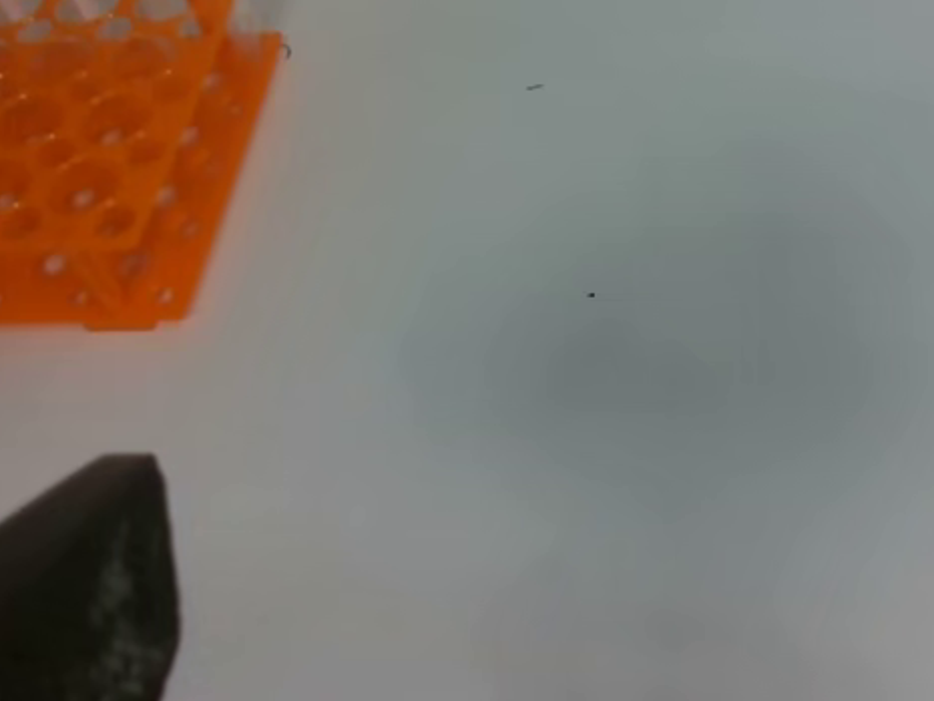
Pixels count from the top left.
> Does the rack located at x=75, y=185 sit on the left-hand side of the gripper in this picture?
Yes
> How far off is the rack located at x=75, y=185 from whoever took this picture? Give it in inches. Number only.
18.4
